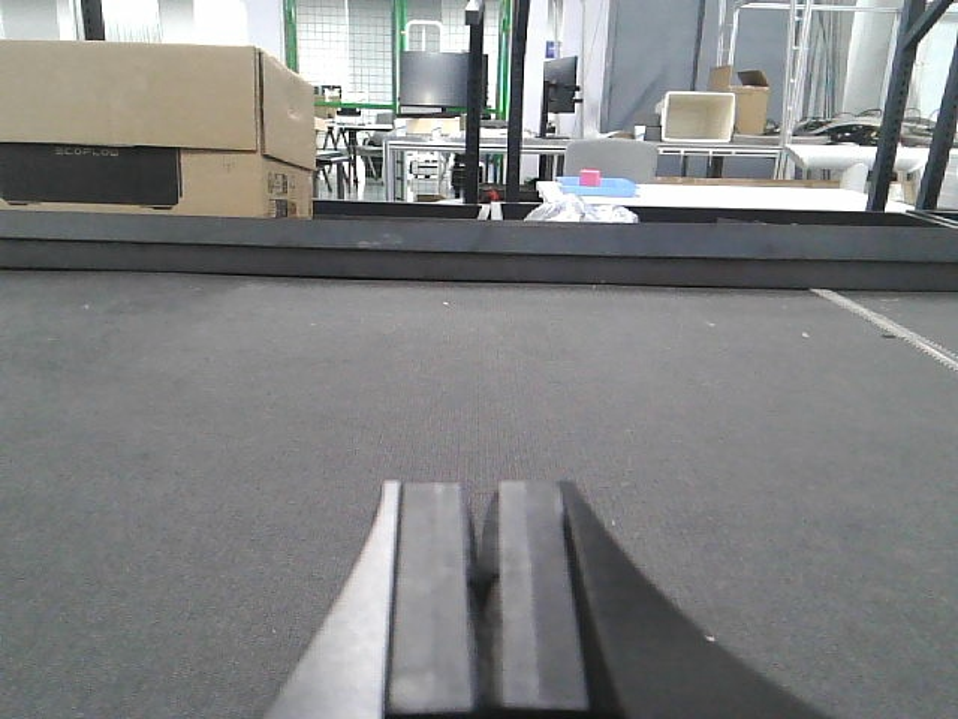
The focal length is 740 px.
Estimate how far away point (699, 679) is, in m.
0.07
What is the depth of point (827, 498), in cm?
46.7
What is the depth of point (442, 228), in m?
0.96
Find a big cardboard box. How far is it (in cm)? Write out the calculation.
Location: (111, 126)
Endpoints: (153, 213), (159, 45)
Apparent span = sqrt((159 - 153)^2 + (213 - 45)^2) = 168 px
True span: about 20.6 cm
Distance = focal length * true span / apparent span = 740 * 20.6 / 168 = 90.7 cm
